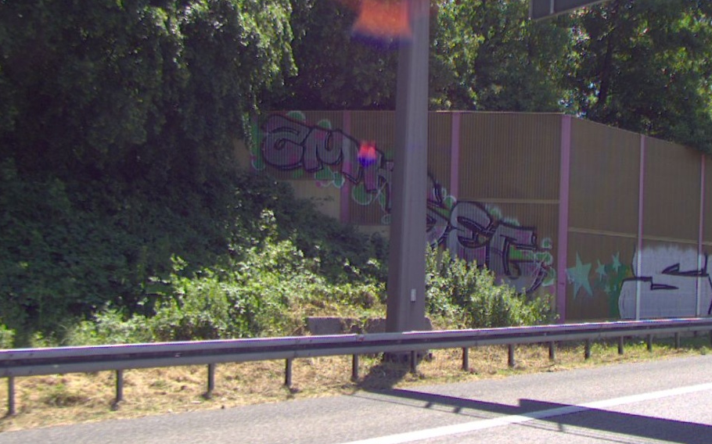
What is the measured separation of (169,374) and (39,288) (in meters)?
2.47

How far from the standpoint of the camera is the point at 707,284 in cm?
2652

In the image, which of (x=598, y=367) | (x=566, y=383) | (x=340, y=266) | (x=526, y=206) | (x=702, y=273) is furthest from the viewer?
(x=702, y=273)

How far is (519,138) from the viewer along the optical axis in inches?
841

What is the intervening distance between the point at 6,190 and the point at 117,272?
274cm

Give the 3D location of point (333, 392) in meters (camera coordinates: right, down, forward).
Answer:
(-0.31, 2.28, 10.60)

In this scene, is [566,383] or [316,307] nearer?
[566,383]

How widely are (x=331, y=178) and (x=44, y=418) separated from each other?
547 inches

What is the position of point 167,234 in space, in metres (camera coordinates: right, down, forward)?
(-3.84, 0.24, 15.73)

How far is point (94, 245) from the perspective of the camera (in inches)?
537

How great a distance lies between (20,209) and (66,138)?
2.08 m

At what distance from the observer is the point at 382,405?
9.47 m

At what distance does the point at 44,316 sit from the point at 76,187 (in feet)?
16.0

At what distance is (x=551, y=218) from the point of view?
2122cm

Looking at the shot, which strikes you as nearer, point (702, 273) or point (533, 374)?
point (533, 374)

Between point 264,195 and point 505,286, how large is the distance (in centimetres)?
607

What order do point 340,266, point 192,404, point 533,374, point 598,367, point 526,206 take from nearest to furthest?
point 192,404, point 533,374, point 598,367, point 340,266, point 526,206

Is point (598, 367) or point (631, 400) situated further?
point (598, 367)

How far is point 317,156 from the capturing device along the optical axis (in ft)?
70.9

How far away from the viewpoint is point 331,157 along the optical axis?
21574 millimetres

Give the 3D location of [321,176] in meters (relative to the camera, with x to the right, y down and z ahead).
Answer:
(-0.96, -1.19, 21.57)

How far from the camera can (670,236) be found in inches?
982

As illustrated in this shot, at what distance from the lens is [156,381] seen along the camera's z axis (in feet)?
35.5
